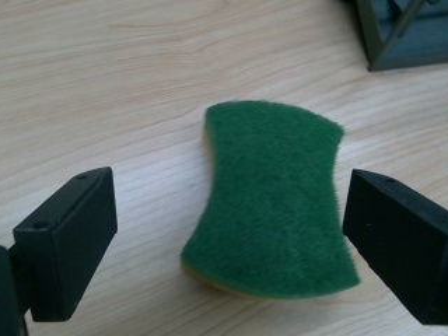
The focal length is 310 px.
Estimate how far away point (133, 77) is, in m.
0.211
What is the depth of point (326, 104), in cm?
20.9
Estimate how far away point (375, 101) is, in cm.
21.2
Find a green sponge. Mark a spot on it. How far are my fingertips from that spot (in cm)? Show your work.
Where the fingertips would meet: at (227, 188), depth ≈ 11.4 cm
Green sponge: at (266, 248), depth ≈ 13.2 cm
Ahead = object depth − fingertip depth = 13.2 − 11.4 = 1.8 cm
Right of the fingertips ≈ 1.9 cm
Down from the fingertips ≈ 2.7 cm
Distance = √(ahead² + right² + down²) = √(1.8² + 1.9² + 2.7²) = 3.8 cm
